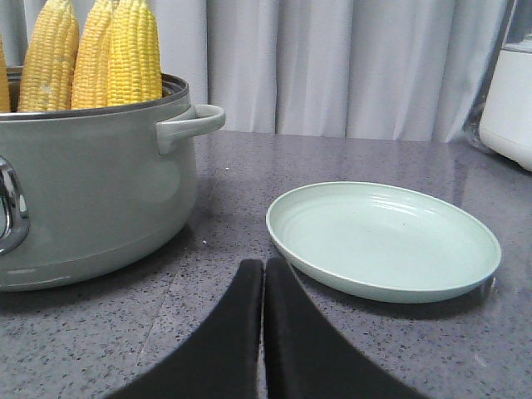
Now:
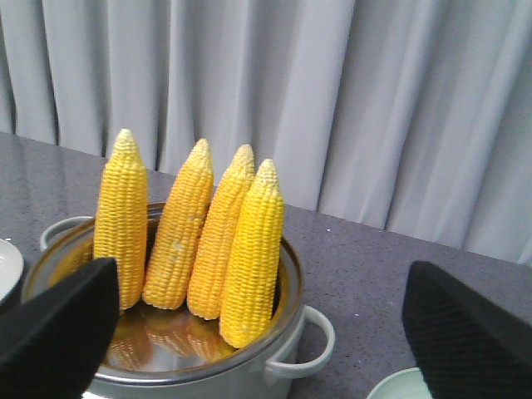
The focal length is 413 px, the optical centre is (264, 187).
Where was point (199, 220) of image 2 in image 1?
[68, 64]
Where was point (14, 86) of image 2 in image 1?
out of view
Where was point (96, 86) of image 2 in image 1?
out of view
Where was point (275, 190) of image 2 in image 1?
[144, 3]
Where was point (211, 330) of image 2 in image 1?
hidden
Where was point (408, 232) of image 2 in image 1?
[298, 130]
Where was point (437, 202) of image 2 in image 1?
[317, 93]
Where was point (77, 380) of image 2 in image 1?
on the gripper
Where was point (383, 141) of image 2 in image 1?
[258, 39]
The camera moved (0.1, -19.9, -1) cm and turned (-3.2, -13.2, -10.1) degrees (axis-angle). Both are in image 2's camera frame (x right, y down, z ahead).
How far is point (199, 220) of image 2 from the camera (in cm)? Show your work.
In image 1: (68, 64)
Lens distortion: small
With the camera's turn undone = (68, 64) rotated by (3.2, 13.2, 10.1) degrees = (196, 25)
Parallax in y = 25 - 220 = -195 px
Pixels from centre = 25 - 187 = -162 px
Depth = (focal length · move down - pixels from centre · move ahead) / parallax = (413 · (-19.9) - (-162) · (-1)) / (-195) = (-8218.7 - 162) / (-195) = -8380.7 / (-195) = 43.0 cm
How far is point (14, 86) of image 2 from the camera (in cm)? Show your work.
In image 1: out of view, so can't triangulate
Depth by eye ≈ 89.5 cm
